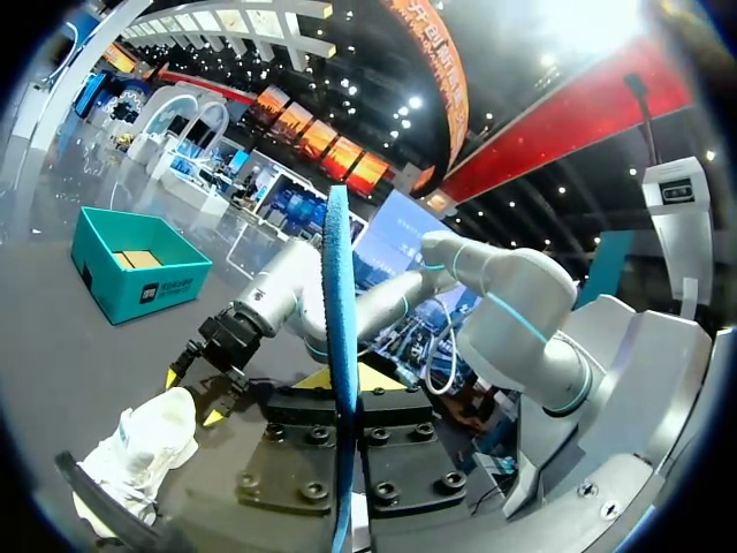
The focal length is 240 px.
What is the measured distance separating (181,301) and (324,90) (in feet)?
23.678

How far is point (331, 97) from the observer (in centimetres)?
562.9

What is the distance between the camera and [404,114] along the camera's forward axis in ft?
16.116

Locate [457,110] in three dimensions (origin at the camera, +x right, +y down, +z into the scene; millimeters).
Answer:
(1854, -3133, 3569)

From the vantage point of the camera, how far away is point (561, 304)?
0.235 metres

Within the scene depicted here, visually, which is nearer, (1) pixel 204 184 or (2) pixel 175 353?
(2) pixel 175 353

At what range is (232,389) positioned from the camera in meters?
0.306

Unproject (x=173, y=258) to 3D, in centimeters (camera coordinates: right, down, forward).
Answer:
(-63.1, -5.7, 64.8)

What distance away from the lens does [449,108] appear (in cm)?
345.1

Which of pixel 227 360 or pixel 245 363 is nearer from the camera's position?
pixel 227 360

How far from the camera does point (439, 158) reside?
5.260 meters

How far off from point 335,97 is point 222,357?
735.1 cm

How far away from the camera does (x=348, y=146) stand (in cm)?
682.4

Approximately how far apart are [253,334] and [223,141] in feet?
25.636

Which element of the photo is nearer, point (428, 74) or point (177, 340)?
point (177, 340)

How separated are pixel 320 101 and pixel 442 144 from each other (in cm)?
399.2

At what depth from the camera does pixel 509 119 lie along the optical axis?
3489mm

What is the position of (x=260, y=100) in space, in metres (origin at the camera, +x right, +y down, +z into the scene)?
(-3.148, -5.553, 5.820)

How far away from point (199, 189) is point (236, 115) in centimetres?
378.5

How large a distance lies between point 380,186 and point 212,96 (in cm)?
545.6

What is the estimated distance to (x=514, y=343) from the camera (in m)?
0.256

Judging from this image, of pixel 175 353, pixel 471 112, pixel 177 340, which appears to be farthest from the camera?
pixel 471 112

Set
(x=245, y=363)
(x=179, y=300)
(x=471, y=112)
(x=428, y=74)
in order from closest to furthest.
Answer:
(x=245, y=363)
(x=179, y=300)
(x=428, y=74)
(x=471, y=112)
